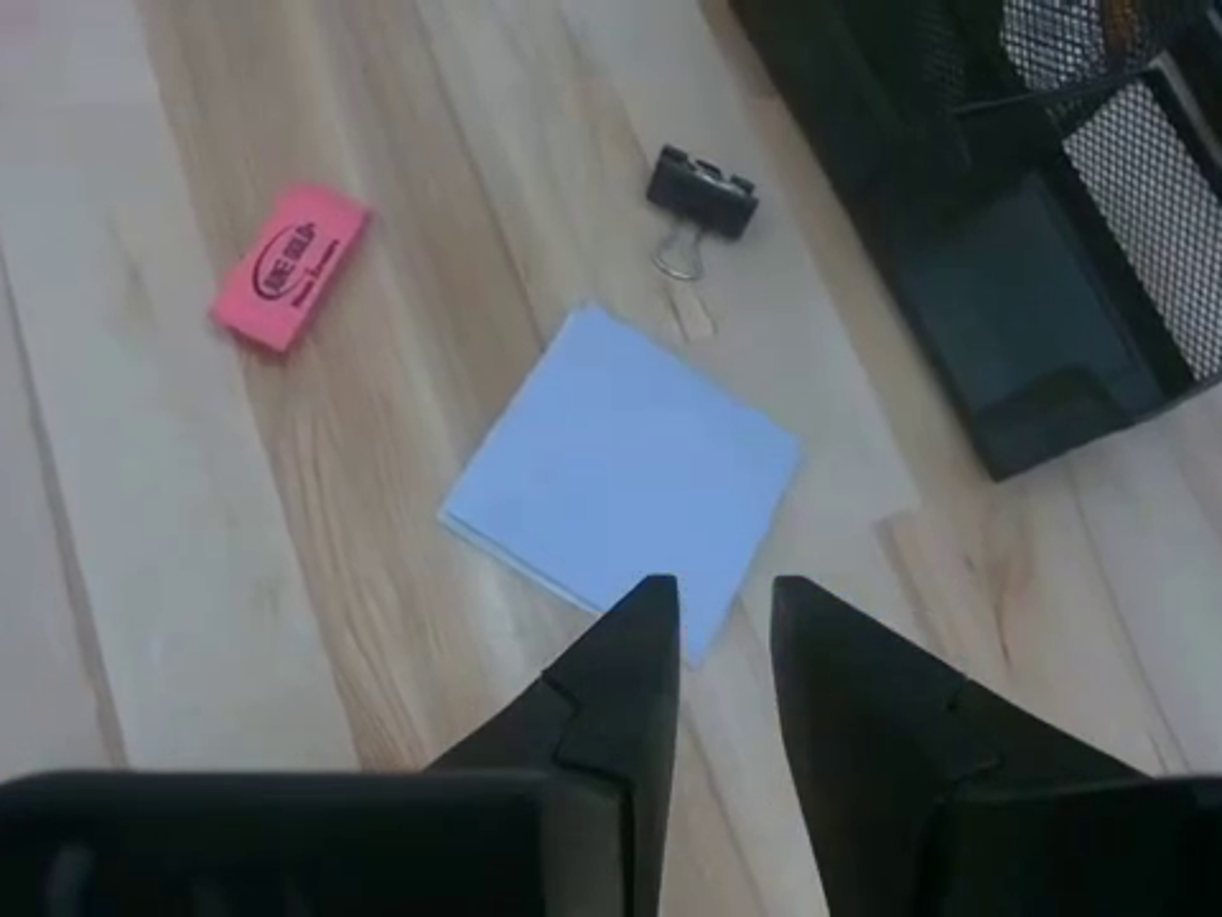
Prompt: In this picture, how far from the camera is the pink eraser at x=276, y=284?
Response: 8.2in.

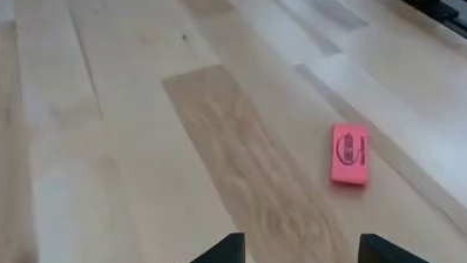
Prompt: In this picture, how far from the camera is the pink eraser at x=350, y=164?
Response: 7.7in.

